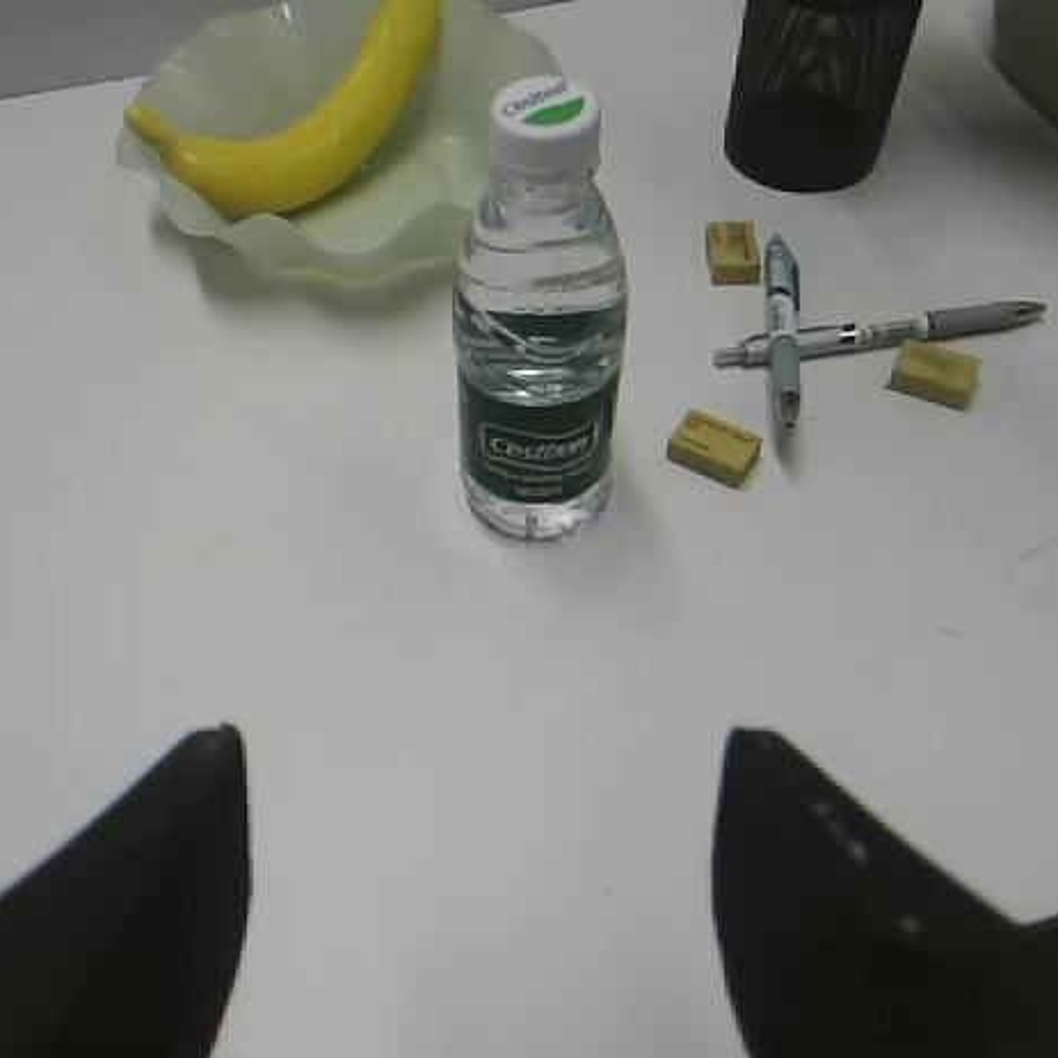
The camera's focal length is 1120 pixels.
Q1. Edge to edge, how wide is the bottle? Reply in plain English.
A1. The real-world width of the bottle is close to 5.4 centimeters.

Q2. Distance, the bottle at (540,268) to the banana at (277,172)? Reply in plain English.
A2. As the crow flies, the bottle at (540,268) to the banana at (277,172) is 24.8 centimeters.

